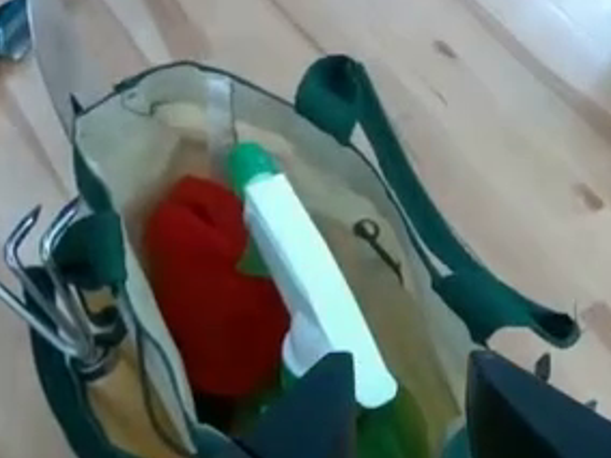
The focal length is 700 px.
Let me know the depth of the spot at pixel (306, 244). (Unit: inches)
That's 8.6 inches.
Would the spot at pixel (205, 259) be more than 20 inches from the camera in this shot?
nope
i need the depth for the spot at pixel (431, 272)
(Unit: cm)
It's 23.5 centimetres away.
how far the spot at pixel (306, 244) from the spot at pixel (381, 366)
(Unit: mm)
Close to 44 millimetres.
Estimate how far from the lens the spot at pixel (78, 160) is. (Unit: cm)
Close to 26.3 centimetres.
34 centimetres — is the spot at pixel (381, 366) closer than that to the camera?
yep
